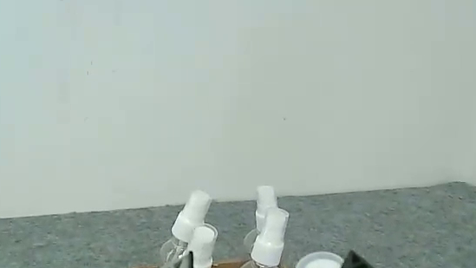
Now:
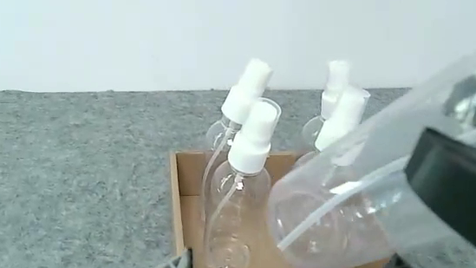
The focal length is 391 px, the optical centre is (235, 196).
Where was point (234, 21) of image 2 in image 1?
[184, 149]
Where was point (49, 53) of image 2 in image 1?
[17, 183]
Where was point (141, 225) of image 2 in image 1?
out of view
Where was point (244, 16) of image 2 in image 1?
[192, 145]
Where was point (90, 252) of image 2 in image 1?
out of view
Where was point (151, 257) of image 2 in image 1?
out of view
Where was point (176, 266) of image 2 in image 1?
on the gripper
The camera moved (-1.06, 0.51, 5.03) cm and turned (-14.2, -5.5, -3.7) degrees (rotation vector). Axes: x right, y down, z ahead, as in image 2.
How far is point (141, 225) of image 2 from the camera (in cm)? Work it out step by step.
In image 1: out of view, so can't triangulate
Depth by eye ≈ 33.7 cm
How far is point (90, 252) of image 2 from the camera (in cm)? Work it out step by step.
In image 1: out of view, so can't triangulate
Depth by eye ≈ 31.6 cm
